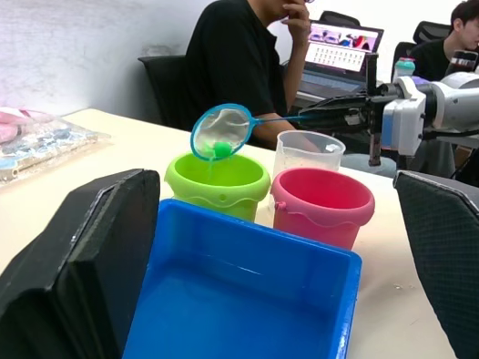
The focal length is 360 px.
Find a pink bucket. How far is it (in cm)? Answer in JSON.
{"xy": [336, 211], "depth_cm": 34.8}
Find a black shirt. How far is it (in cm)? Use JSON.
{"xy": [233, 67], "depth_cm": 95.5}
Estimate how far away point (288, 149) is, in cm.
42.8
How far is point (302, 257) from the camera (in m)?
0.316
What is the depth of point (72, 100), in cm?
78.6
